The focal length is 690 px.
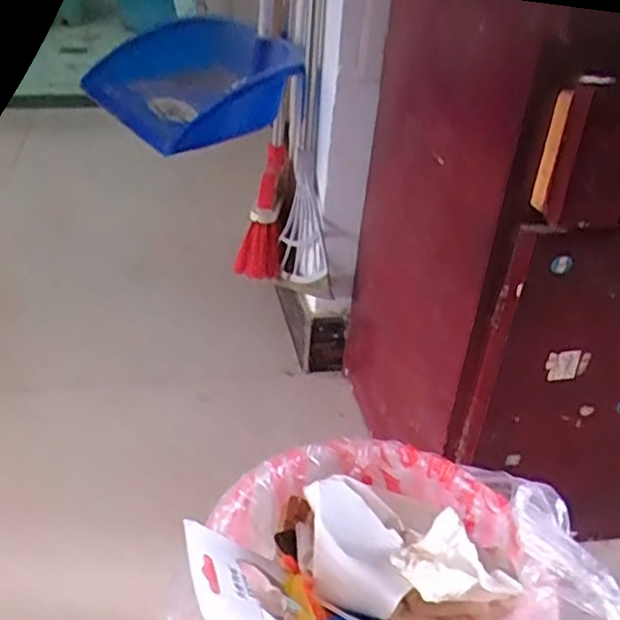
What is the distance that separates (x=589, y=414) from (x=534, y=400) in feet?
0.20

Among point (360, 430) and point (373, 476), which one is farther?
point (360, 430)

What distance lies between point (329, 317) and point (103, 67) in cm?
48.0

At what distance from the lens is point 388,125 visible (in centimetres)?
86.2

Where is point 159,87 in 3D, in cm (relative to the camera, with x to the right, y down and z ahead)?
(-23.3, -34.6, 107.6)

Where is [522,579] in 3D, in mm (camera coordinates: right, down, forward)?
(146, 186, 474)

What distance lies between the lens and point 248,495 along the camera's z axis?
0.53m

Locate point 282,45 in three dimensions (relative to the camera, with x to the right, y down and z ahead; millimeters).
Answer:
(-39, -368, 973)

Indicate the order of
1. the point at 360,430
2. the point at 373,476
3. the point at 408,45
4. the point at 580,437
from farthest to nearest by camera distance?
the point at 360,430, the point at 408,45, the point at 580,437, the point at 373,476

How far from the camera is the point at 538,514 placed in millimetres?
452

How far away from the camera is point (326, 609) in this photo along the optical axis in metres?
0.46

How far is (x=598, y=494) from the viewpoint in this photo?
30.32 inches

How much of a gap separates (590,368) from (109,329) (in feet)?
2.33

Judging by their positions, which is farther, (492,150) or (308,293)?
(308,293)

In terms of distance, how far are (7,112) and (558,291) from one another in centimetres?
208.9

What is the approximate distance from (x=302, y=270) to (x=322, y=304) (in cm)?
7.9

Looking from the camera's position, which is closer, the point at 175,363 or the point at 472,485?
the point at 472,485

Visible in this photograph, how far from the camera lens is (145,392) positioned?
973 millimetres

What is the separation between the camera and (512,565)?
1.637 ft

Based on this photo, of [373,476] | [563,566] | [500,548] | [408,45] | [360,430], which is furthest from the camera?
[360,430]

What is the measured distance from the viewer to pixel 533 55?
47.2 centimetres

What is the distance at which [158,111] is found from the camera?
37.73 inches

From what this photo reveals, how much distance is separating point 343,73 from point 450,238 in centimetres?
35.1
